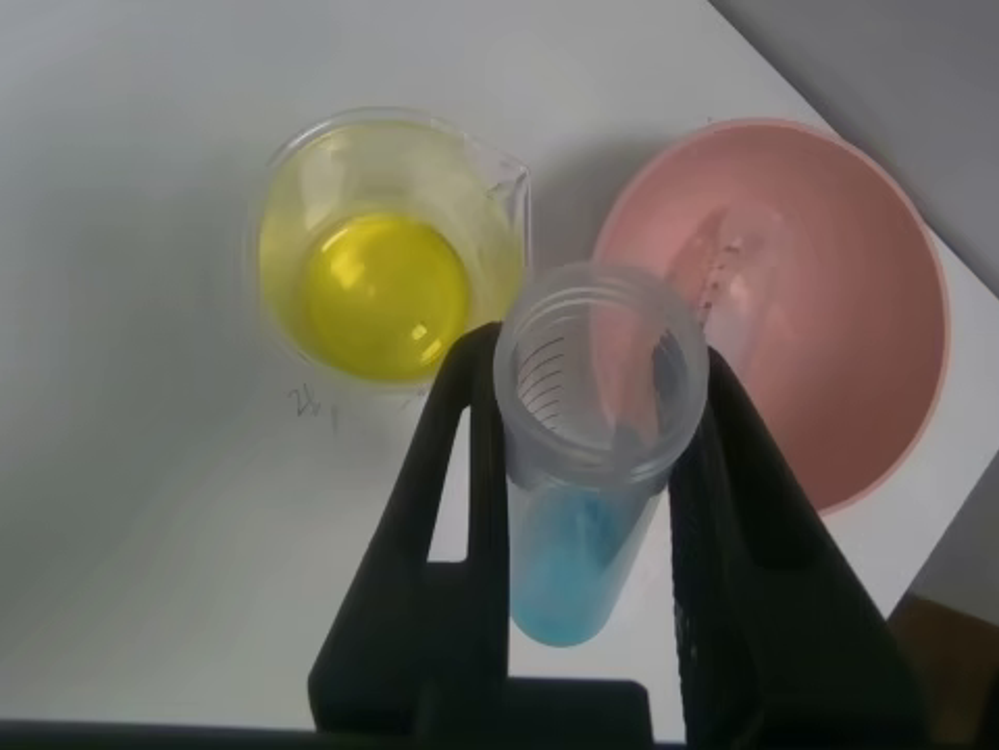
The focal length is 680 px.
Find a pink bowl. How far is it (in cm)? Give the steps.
Pixel: (764, 186)
Edge pixels: (678, 143), (924, 423)
Apparent span = √((924 − 678)² + (423 − 143)²) = 373 px
Physical span ≈ 14.4 cm
Distance from the camera = focal length × physical span ÷ apparent span = 680 × 14.4 ÷ 373 = 26.3 cm
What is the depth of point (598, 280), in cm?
11.1
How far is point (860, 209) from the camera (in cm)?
26.9
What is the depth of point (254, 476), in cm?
27.4
